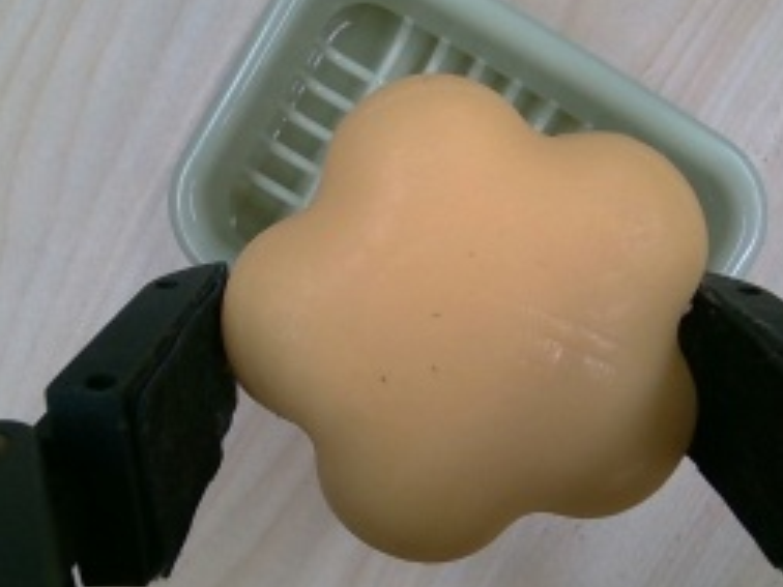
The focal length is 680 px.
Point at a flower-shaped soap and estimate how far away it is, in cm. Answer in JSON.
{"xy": [455, 305], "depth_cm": 7.4}
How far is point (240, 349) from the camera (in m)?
0.082
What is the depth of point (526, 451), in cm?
7.6
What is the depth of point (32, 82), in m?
0.180
